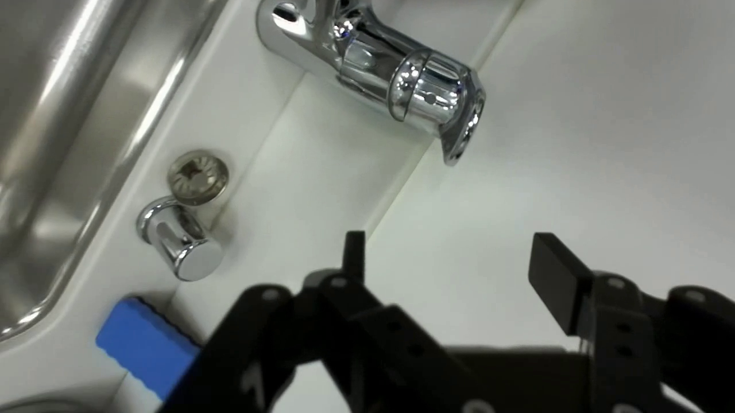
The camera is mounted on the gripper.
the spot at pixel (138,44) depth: 36.8cm
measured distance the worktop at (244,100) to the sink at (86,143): 15.1cm
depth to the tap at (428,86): 26.4cm
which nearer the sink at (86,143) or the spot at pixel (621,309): the spot at pixel (621,309)
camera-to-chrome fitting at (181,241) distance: 35.3cm
